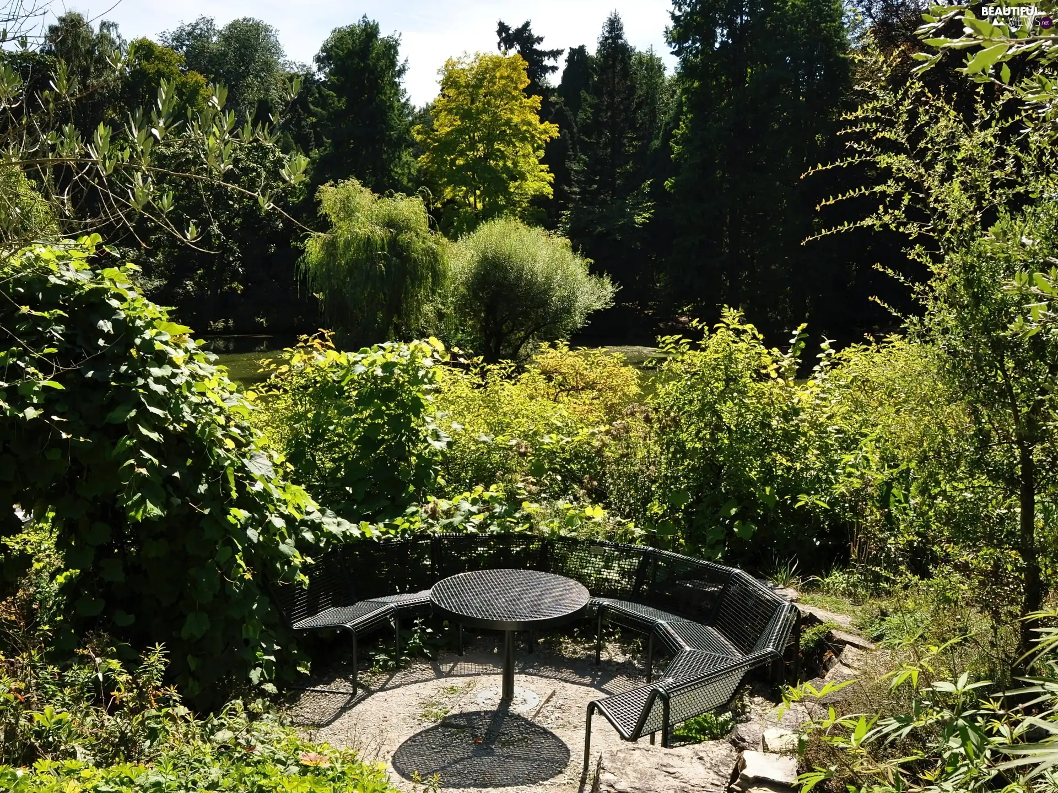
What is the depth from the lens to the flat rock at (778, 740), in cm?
364.3
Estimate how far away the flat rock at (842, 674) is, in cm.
462.5
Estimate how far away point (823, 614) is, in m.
5.46
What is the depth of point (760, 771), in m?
3.45
